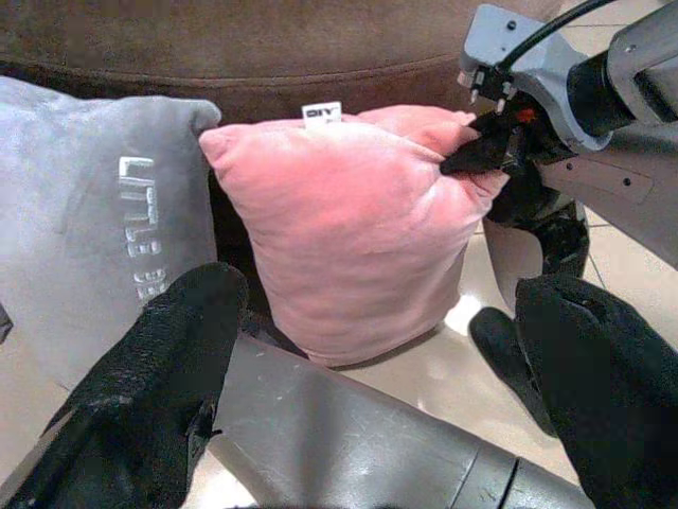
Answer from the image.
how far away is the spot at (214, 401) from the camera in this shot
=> The camera is 8.1 cm from the spot at (214, 401).
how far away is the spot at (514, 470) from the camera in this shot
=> The camera is 14.3 cm from the spot at (514, 470).
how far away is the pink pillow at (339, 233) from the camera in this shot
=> The camera is 37.3 cm from the pink pillow at (339, 233).
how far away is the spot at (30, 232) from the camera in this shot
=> The camera is 32.1 cm from the spot at (30, 232).
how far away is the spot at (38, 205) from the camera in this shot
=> The camera is 30.9 cm from the spot at (38, 205).
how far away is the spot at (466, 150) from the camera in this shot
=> The camera is 33.5 cm from the spot at (466, 150).
